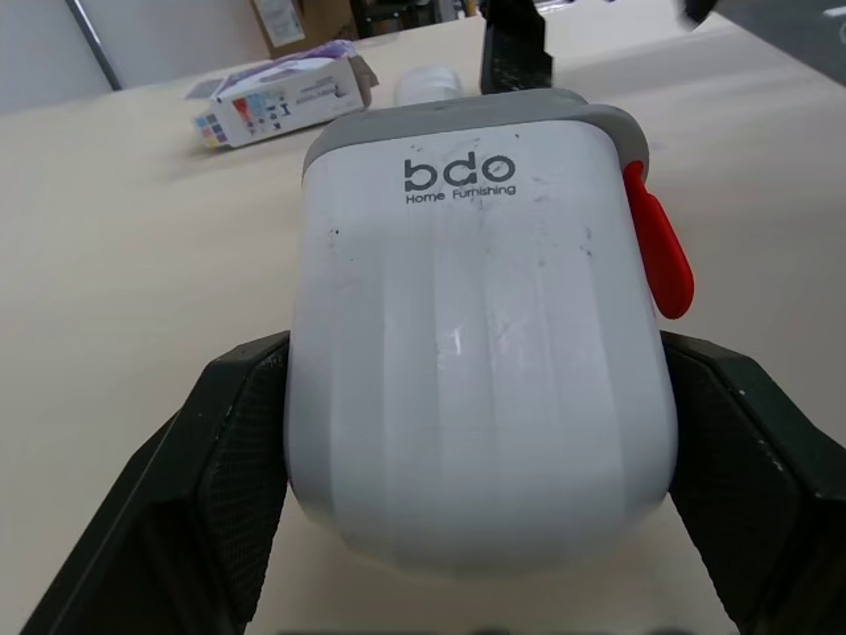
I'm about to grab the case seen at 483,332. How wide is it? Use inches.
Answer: 2.3 in
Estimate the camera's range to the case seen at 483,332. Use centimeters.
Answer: 7.6 cm
